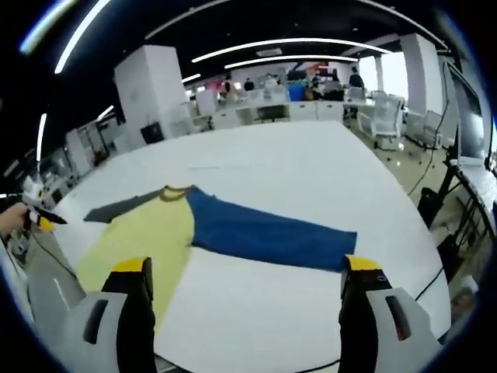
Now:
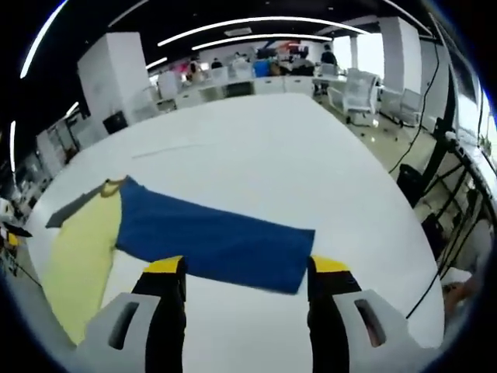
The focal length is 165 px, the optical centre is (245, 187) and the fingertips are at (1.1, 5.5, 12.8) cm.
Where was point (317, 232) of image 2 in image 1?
[358, 234]
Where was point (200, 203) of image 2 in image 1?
[267, 211]
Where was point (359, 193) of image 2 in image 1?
[385, 210]
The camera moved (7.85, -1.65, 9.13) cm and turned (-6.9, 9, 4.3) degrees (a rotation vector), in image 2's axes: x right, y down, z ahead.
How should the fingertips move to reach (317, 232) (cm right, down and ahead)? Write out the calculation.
Same point in image 1: (358, 234)
Lens distortion: too large to triangulate
Depth by eye ~ 19.8 cm
Right of the camera ~ 9.5 cm
Down from the camera ~ 6.0 cm
From the fingertips = (right, down, depth) - fingertips = (9.5, 6.0, 19.8) - (1.1, 5.5, 12.8) = (8.4, 0.5, 7.0) cm
Would closing now pinch that exact spot? no
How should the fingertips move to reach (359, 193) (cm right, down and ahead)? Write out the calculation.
Same point in image 1: (385, 210)
Lens distortion: too large to triangulate
Depth by eye ~ 23.1 cm
Right of the camera ~ 19.4 cm
Down from the camera ~ 1.2 cm
From the fingertips = (right, down, depth) - fingertips = (19.4, 1.2, 23.1) - (1.1, 5.5, 12.8) = (18.3, -4.3, 10.3) cm
Would closing now pinch that exact spot? no
